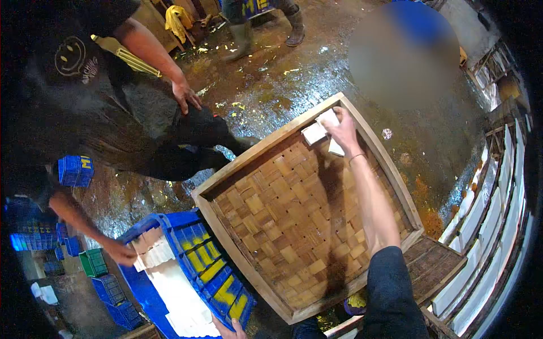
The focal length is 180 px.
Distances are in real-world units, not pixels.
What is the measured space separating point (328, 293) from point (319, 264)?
136 mm

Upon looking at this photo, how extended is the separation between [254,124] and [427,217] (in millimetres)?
1537

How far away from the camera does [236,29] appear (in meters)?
1.239

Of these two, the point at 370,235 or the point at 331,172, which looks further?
the point at 331,172

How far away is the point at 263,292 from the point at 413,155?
1333 mm

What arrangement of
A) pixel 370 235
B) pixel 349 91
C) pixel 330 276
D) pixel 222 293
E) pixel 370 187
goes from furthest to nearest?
pixel 349 91
pixel 330 276
pixel 222 293
pixel 370 187
pixel 370 235

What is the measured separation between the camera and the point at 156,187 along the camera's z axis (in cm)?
120.0

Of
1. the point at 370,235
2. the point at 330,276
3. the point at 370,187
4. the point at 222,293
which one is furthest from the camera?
the point at 330,276

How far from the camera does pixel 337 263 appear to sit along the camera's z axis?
490mm

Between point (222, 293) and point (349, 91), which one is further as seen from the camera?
point (349, 91)

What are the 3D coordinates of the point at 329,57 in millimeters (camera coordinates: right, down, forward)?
(489, -955, 1175)

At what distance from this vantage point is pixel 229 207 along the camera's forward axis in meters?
0.552

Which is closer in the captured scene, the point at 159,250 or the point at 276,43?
the point at 159,250

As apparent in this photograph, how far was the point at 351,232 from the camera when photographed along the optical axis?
1.641ft

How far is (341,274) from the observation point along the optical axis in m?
0.485

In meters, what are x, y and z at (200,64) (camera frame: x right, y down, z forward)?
(-0.644, -0.983, 1.285)

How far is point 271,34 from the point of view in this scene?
1.221 metres

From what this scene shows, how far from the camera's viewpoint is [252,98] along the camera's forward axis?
1.185 meters

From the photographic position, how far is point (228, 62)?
48.82 inches

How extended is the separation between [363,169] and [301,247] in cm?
31.2

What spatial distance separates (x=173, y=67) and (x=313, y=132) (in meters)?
0.469

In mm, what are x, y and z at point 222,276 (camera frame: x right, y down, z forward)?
(-159, 350, 487)

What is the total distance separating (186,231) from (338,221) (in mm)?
470
